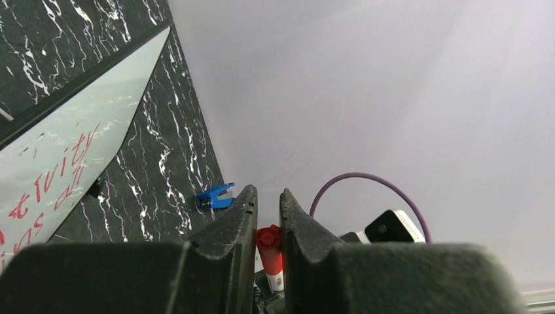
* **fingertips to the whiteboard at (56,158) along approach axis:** 35 millimetres
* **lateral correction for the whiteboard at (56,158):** Left
